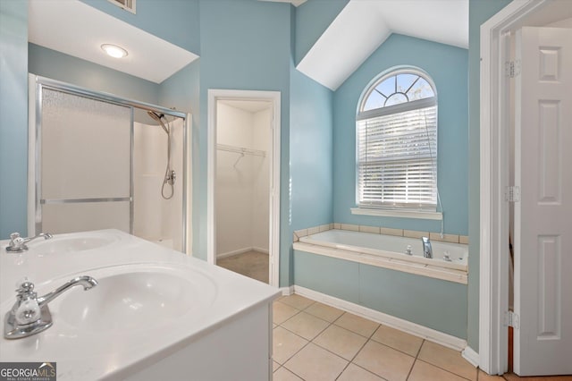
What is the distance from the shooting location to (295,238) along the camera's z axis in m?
2.69

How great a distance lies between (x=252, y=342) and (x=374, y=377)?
47.7 inches

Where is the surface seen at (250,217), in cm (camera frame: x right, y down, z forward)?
(-64, 50, 450)

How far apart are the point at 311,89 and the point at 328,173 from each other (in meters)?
1.06

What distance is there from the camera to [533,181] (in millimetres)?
1456

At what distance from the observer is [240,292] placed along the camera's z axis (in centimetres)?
78

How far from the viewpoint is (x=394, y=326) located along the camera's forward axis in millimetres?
2006

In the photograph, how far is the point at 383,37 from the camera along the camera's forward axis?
288 centimetres

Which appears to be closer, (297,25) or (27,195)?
(27,195)

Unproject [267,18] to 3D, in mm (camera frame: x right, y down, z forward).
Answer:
(-191, -1795, 2576)

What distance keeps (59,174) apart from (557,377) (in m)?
3.73

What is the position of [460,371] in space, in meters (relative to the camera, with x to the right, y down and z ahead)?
(1.08, 1.12, 1.53)

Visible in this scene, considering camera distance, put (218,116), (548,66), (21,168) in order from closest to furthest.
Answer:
(548,66)
(21,168)
(218,116)

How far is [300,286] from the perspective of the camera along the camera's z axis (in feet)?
8.61

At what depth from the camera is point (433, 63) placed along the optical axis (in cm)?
267

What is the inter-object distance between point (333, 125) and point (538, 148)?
219 centimetres

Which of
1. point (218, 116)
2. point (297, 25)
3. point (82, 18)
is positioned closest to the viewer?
point (82, 18)

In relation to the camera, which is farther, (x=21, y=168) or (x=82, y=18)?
(x=82, y=18)

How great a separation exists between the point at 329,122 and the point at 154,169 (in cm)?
229

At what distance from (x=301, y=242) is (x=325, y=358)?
3.78 ft

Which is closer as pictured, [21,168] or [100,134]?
[21,168]

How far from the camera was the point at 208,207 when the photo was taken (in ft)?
8.54

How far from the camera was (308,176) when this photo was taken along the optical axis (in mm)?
2914
